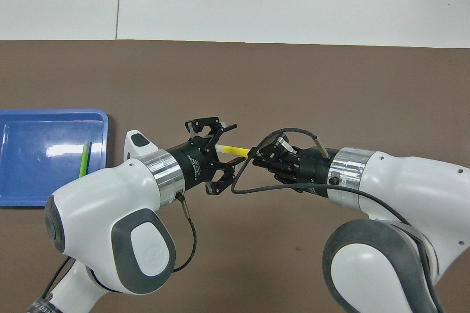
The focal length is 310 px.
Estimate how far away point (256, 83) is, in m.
0.92
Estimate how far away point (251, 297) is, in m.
0.83
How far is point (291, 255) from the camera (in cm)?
84.9
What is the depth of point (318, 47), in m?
0.93
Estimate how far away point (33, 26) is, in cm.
93.5
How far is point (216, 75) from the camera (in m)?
0.92
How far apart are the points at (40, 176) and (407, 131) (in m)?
1.05
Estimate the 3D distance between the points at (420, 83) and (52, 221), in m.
0.99
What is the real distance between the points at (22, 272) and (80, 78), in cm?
56.0
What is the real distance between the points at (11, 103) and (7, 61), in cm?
14.1
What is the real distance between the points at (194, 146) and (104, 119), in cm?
48.3
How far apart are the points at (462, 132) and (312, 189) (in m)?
0.69
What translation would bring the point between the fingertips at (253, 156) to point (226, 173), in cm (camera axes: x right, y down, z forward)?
-5.3, 3.3, 1.2
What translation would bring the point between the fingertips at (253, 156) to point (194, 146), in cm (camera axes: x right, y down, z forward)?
-10.2, -1.5, -7.2
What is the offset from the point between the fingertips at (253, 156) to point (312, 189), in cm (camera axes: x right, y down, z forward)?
8.6, 5.3, -12.0
